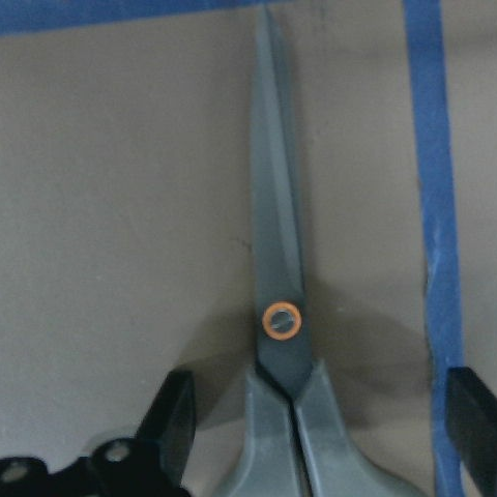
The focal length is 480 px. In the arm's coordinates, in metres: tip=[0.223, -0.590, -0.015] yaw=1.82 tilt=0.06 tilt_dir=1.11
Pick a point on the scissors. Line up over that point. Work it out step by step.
Scissors: pixel (279, 259)
Spot straight below the gripper: (318, 421)
Gap right in the image ≈ -0.013 m
Gap up in the image ≈ 0.058 m
Image right, in the arm's axes = (cos(yaw), sin(yaw)) = (cos(1.82), sin(1.82)) = (-0.247, 0.969)
Image up, in the arm's axes = (-sin(yaw), cos(yaw)) = (-0.969, -0.247)
Move = gap right × image right + gap up × image up = -0.013 × (-0.247, 0.969) + 0.058 × (-0.969, -0.247) = (-0.053, -0.027) m
Goal = tip + move = (0.223, -0.590) + (-0.053, -0.027) = (0.170, -0.617) m
Length of the move = √((-0.053)² + (-0.027)²) = 0.059 m
Lined up to begin with (within 0.02 m)? 0.059 ≥ 0.02, so no
